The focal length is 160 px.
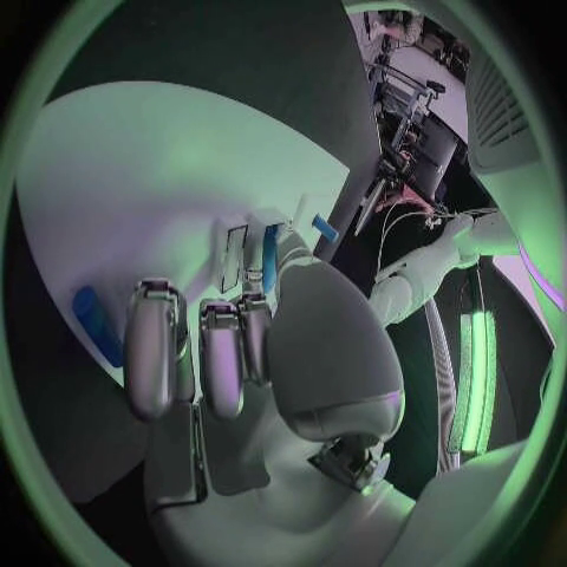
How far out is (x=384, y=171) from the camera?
52.2 cm

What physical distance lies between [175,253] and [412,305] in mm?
426

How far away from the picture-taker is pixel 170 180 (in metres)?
0.066

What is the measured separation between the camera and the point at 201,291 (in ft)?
0.431

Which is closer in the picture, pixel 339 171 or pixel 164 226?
pixel 164 226

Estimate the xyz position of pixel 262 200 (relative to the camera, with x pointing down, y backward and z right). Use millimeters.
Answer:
(-59, -135, -15)

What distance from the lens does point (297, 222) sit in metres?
0.199

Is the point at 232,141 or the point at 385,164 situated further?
the point at 385,164

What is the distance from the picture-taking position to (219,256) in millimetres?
122

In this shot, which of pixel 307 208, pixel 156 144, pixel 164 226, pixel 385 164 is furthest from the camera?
pixel 385 164

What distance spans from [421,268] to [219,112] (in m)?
0.440

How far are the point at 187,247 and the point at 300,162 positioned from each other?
12.5 centimetres

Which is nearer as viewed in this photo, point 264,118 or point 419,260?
point 264,118

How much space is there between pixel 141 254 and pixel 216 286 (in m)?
0.078

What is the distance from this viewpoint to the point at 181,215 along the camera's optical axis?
8.3 cm

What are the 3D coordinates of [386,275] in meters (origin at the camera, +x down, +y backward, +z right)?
(-0.012, -0.332, 0.257)

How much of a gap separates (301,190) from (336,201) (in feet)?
0.537

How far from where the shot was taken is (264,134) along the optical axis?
0.095 meters

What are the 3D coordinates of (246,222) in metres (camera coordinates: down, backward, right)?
(-0.036, -0.117, -0.026)

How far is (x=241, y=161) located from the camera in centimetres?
9.5

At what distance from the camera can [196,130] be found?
62mm

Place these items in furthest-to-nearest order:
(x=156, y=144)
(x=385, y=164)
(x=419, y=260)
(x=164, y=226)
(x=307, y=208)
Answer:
(x=385, y=164) > (x=419, y=260) > (x=307, y=208) > (x=164, y=226) > (x=156, y=144)
